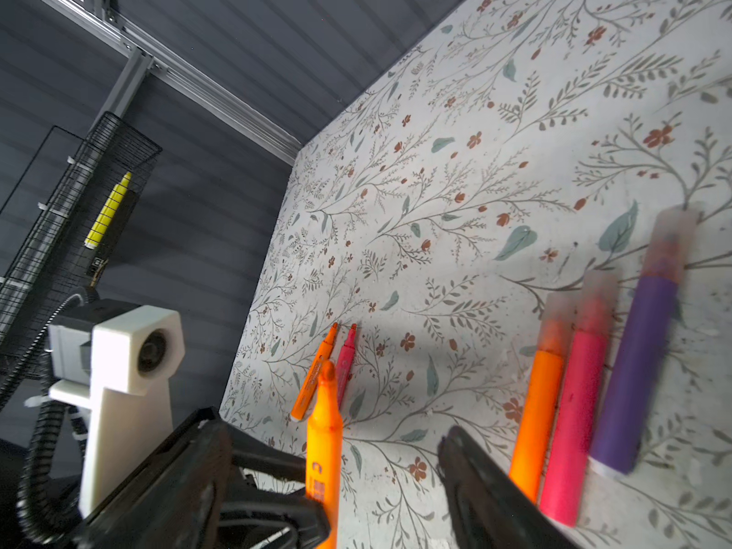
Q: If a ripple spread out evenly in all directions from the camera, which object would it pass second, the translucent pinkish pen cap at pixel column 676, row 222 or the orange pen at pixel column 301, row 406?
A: The orange pen
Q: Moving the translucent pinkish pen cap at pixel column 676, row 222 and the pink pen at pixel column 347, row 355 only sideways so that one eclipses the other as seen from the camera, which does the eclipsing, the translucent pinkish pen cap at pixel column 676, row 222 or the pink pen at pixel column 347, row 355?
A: The translucent pinkish pen cap
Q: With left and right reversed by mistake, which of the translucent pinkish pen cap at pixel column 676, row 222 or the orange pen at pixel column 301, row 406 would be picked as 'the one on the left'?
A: The translucent pinkish pen cap
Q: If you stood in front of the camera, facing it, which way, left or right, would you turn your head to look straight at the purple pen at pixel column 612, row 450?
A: Left
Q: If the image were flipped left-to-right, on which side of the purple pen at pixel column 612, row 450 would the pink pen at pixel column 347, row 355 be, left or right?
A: Right
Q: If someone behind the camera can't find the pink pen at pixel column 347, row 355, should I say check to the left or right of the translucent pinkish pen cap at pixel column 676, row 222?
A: Left
